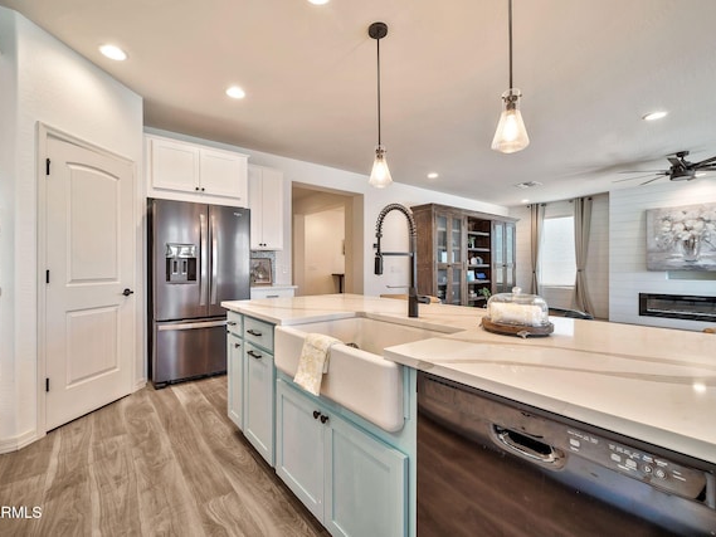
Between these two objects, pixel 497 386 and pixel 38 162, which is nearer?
pixel 497 386

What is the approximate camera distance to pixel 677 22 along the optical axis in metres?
1.88

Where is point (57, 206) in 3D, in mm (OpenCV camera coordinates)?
(-2000, -411, 2133)

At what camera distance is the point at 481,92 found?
8.68 ft

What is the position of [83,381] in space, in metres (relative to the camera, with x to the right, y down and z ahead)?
(-1.95, 0.80, 2.28)

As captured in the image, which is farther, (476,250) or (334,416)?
(476,250)

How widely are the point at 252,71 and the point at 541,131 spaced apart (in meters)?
2.84

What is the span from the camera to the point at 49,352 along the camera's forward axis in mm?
2090

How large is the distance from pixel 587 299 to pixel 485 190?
291 centimetres

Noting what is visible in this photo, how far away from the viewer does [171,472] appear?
1.72 metres

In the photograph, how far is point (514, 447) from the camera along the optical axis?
72 centimetres

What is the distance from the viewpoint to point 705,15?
1.83 metres

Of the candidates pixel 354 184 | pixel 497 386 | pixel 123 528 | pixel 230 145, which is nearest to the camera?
pixel 497 386

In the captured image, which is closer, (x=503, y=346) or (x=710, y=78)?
(x=503, y=346)

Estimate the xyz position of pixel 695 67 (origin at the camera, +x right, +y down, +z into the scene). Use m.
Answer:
(2.34, -1.40, 2.29)

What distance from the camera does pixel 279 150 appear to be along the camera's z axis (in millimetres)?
3908

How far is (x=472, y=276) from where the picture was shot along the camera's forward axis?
6255 millimetres

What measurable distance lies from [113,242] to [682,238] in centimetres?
726

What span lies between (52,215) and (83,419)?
1413 millimetres

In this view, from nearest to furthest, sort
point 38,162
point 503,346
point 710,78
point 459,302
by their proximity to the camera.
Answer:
point 503,346 < point 38,162 < point 710,78 < point 459,302

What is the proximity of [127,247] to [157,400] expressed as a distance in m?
1.26

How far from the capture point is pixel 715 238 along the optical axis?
4.75 meters

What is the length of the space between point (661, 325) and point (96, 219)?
24.6 ft
